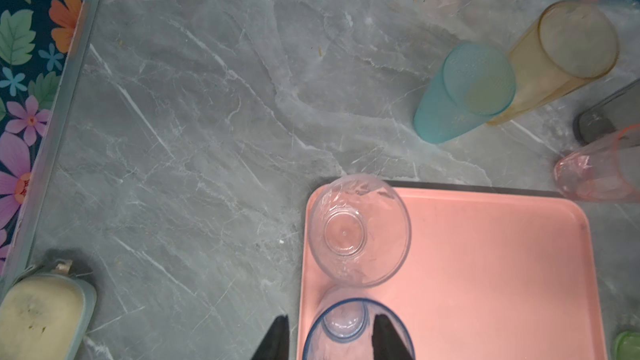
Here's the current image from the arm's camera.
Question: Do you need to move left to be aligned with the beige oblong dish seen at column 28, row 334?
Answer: Yes.

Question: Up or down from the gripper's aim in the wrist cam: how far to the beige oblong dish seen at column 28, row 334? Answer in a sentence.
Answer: From the hand camera's perspective, the beige oblong dish seen at column 28, row 334 is offset from the gripper centerline by 0.16m down.

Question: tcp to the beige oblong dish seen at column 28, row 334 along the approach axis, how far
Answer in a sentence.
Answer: For the fingertips to be even with the beige oblong dish seen at column 28, row 334, the arm must advance 0.11m.

